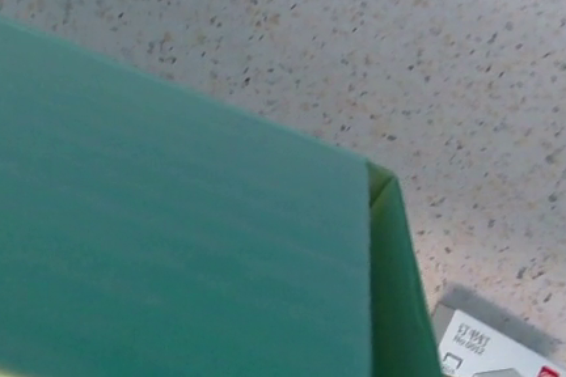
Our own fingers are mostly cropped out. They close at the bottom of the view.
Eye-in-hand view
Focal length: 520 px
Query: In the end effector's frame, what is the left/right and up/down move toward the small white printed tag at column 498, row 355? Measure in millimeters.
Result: You'd move 87 millimeters to the right and 76 millimeters down.
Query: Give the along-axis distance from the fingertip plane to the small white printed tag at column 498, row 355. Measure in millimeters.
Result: It's 81 millimeters.
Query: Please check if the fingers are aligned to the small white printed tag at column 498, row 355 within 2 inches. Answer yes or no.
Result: No
